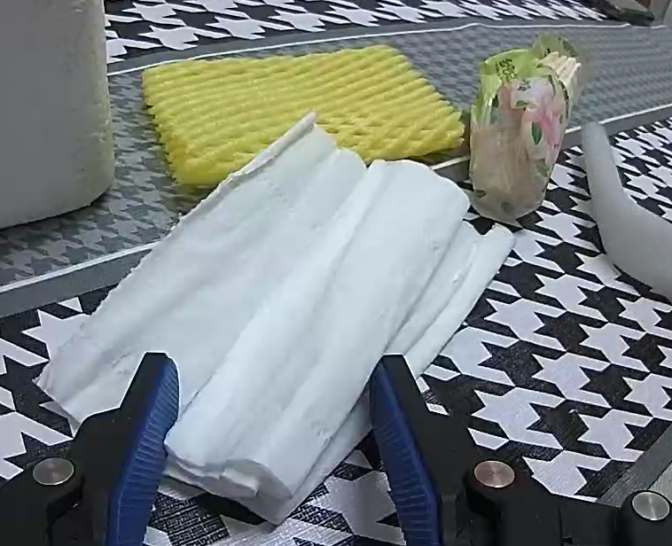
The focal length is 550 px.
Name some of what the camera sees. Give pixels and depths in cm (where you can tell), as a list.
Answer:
- floral packet (520, 135): 17.3 cm
- yellow foam net (294, 106)

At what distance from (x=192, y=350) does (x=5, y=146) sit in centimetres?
7.5

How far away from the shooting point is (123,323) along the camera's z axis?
127 mm

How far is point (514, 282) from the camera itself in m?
0.172

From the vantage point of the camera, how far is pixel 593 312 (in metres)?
0.170

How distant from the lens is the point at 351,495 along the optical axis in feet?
0.390

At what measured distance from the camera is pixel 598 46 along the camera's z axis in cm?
34.2

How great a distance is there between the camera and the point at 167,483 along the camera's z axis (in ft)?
0.367

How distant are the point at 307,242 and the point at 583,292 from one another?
0.322 ft

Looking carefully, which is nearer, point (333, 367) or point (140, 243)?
point (333, 367)

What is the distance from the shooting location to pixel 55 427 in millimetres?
113

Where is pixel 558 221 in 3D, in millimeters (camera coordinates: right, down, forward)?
(86, -18, 197)

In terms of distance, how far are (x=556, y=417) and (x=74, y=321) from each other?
5.28 inches

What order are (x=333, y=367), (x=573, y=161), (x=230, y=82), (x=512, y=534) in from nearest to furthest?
(x=512, y=534), (x=333, y=367), (x=230, y=82), (x=573, y=161)

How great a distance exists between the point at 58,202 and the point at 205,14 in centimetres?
16.4

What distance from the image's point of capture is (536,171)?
173 mm

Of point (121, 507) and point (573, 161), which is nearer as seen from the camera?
point (121, 507)

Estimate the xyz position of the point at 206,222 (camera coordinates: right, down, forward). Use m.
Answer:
(-0.035, -0.013, 0.145)
